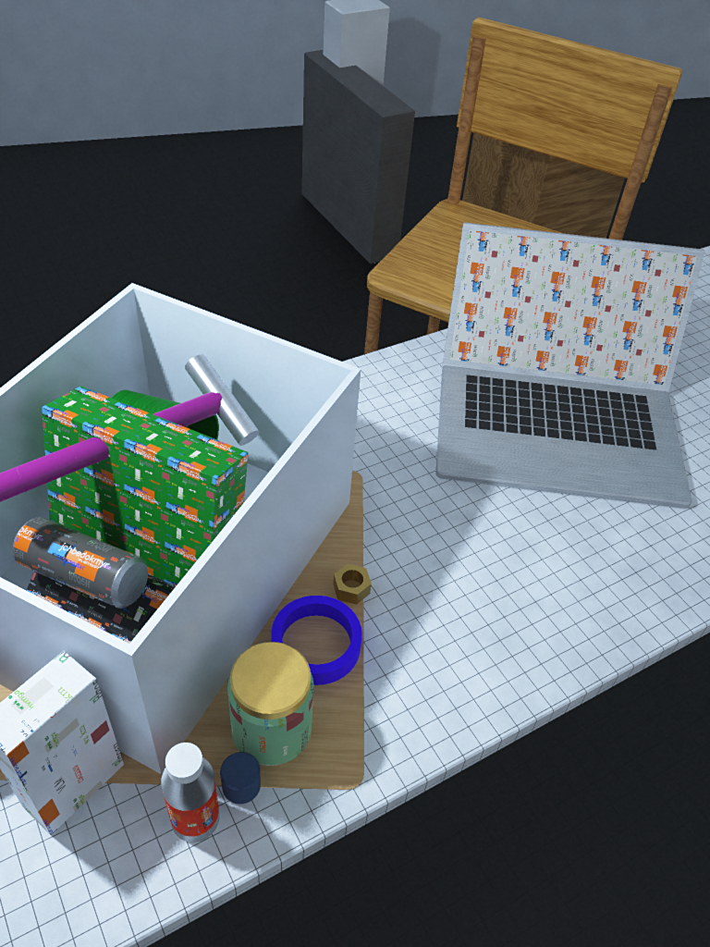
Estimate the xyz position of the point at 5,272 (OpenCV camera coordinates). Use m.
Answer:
(-1.011, -0.581, 2.435)

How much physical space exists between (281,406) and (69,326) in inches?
58.87

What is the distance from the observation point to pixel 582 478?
1.107 metres

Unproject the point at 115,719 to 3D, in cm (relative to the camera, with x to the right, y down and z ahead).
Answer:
(-22.0, 22.6, 77.3)

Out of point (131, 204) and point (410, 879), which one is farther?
point (131, 204)

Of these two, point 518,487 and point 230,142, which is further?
point 230,142

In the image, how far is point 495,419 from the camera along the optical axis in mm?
1173

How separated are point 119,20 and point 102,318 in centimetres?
228.8

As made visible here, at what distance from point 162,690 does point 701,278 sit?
1191mm

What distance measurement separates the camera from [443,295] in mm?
1699

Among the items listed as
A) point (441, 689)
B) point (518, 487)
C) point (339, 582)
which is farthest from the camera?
point (518, 487)

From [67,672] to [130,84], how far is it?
2732 mm

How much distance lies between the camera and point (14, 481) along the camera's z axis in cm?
78.2

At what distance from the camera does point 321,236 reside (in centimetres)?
267.0

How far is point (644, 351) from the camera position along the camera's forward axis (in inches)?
47.97

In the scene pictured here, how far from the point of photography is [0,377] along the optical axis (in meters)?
2.129

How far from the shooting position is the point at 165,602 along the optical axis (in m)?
0.689

